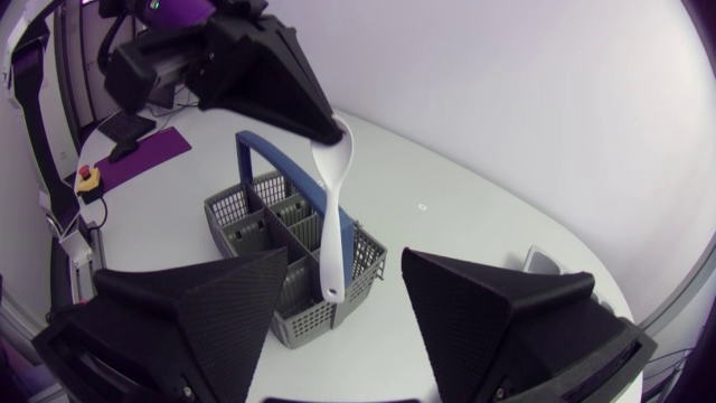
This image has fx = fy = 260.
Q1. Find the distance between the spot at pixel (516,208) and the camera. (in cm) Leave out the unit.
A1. 56.8

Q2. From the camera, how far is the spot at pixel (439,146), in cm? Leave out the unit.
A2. 75.1

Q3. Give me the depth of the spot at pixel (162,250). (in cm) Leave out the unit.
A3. 37.0

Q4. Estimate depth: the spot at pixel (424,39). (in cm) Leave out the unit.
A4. 62.4

